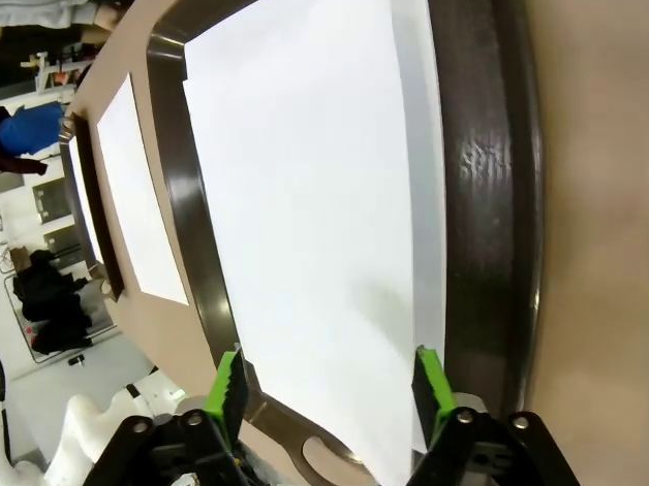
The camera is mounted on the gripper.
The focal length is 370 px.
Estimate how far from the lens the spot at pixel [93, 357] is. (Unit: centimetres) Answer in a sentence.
From the lens, the spot at pixel [93, 357] is about 371.6 centimeters away.
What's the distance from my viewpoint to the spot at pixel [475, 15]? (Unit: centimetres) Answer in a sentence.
The depth of the spot at pixel [475, 15] is 12.1 centimeters.
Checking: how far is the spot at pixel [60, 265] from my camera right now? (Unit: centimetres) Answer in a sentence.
From the lens, the spot at pixel [60, 265] is about 339.8 centimeters away.
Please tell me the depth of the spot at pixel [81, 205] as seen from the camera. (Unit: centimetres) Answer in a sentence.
The depth at the spot at pixel [81, 205] is 77.0 centimeters.
